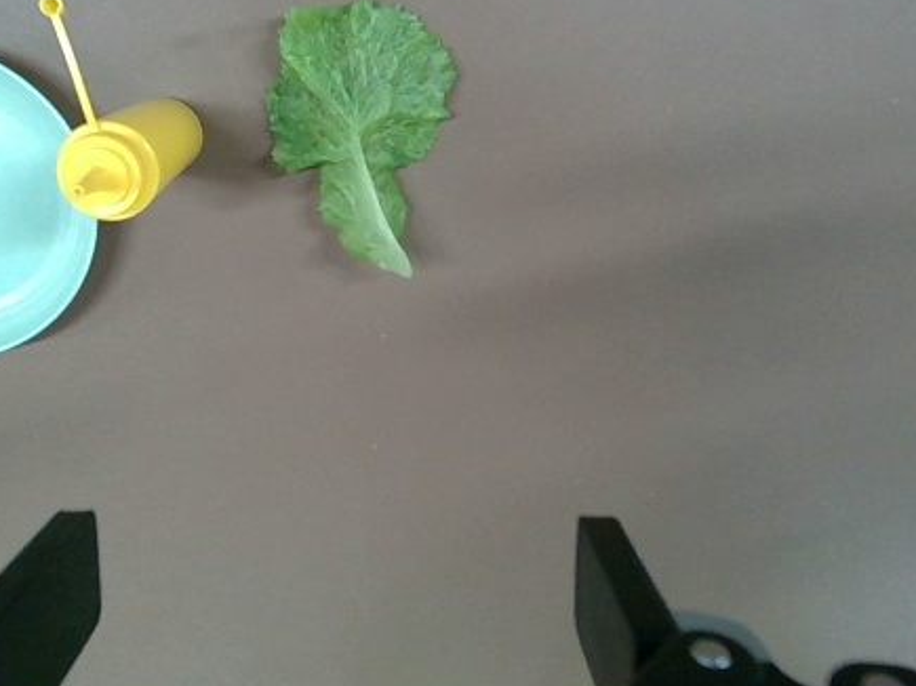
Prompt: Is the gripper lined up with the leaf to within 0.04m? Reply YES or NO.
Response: NO

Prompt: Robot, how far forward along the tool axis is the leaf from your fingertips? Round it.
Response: about 0.35m

